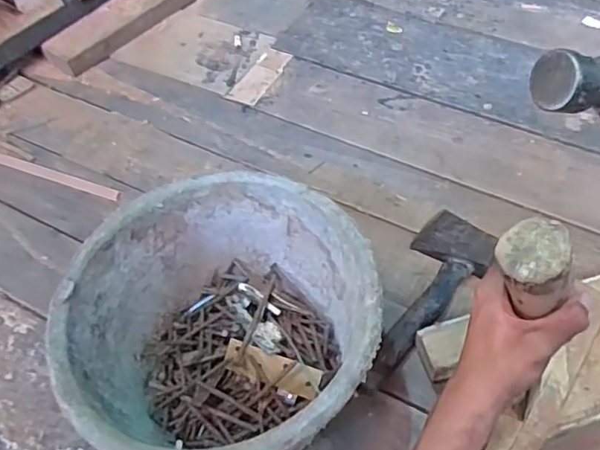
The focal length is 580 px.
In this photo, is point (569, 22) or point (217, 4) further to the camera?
point (217, 4)

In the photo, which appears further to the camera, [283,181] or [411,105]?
[411,105]

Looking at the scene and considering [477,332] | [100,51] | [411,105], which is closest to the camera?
[477,332]

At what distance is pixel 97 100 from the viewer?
0.987m

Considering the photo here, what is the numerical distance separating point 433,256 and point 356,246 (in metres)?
0.242

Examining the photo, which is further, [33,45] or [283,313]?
[33,45]

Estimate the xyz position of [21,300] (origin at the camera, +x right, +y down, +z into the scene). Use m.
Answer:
(-0.354, 0.094, 0.782)

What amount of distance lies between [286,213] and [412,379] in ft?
0.802

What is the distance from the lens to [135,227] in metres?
0.588

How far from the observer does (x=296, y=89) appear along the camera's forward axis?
959mm

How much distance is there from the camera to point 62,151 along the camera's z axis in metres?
0.932

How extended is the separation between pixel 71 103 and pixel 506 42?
742 millimetres

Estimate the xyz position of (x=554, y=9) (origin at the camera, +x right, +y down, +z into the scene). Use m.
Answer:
(0.474, -0.401, 1.023)

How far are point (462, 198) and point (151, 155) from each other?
47.0cm

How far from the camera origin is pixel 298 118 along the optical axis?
92.4 centimetres

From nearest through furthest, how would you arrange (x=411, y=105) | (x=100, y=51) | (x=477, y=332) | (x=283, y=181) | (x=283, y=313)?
1. (x=477, y=332)
2. (x=283, y=181)
3. (x=283, y=313)
4. (x=411, y=105)
5. (x=100, y=51)

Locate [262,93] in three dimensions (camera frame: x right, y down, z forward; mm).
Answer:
(-61, -220, 960)

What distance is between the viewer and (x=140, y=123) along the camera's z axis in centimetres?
95.0

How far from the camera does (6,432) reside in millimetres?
686

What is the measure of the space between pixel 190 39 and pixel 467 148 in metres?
0.533

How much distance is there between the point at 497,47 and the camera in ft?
3.151

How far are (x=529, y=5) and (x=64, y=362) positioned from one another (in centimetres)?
97.6

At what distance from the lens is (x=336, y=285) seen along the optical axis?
60.7 centimetres
